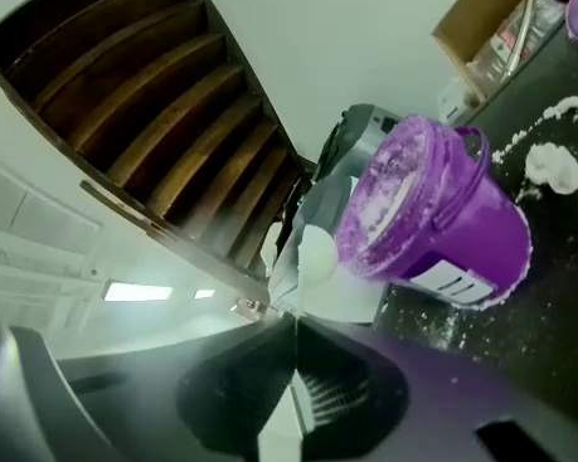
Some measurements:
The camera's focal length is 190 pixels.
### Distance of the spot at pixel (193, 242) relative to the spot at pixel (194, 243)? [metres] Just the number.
0.012

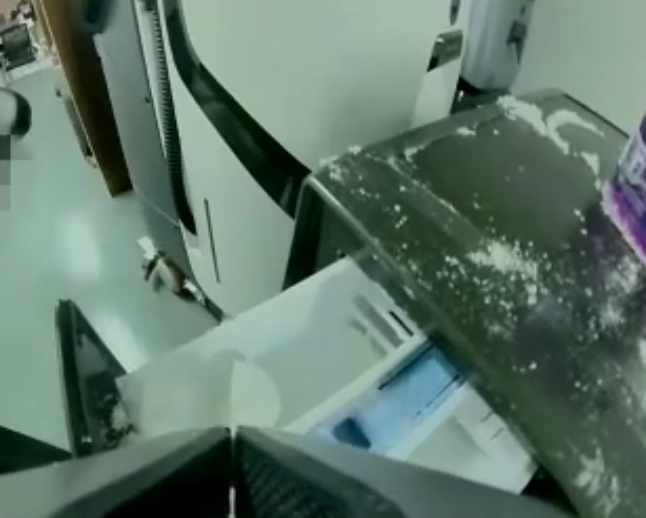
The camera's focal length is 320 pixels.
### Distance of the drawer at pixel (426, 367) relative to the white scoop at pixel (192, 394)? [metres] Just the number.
0.130

